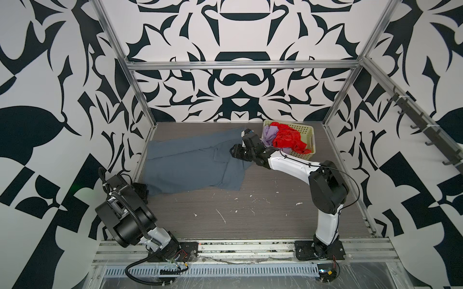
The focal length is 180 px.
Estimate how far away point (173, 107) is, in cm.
119.0
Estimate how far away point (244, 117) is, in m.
1.248
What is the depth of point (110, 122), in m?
0.852
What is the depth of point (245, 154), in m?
0.799
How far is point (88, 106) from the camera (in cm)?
72.6
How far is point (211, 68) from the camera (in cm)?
98.4
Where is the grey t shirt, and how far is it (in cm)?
(205, 158), 105.1 cm
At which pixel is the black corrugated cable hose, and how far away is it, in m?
(147, 236), 0.508 m
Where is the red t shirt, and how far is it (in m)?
(286, 137), 1.003 m
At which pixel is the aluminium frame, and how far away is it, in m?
(117, 251), 0.770 m
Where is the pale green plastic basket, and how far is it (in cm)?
(307, 133), 114.0 cm
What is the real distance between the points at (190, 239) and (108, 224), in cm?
43.1
